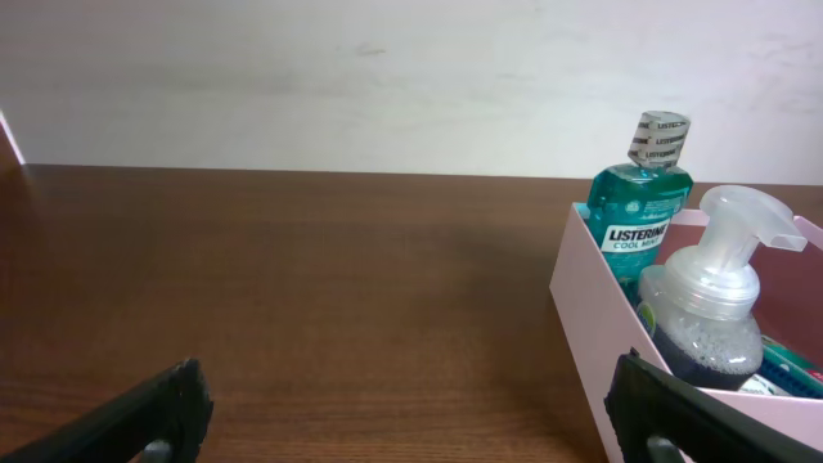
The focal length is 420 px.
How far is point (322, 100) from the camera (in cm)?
57.5
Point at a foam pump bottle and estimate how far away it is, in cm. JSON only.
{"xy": [706, 315], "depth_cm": 21.5}
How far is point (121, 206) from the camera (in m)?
0.517
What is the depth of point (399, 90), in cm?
56.8
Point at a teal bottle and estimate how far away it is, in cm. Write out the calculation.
Location: (639, 220)
Endpoints: (594, 180), (672, 218)
Span in the image = √((672 − 594)² + (218 − 180)²) = 87 px
Actual span ≈ 6.6 cm
Distance = focal length × actual span ÷ span in the image = 420 × 6.6 ÷ 87 = 31.9 cm
